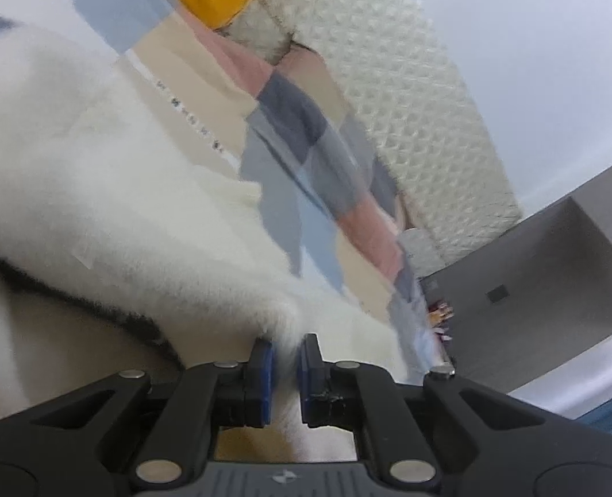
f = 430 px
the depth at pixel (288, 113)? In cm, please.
84.1cm

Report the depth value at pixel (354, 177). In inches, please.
37.5in

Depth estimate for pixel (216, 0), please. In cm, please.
81.1cm

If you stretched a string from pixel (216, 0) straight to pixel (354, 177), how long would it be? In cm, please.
49.9cm

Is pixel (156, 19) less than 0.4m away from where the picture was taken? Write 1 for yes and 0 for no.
0

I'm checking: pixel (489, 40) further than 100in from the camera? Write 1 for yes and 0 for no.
0

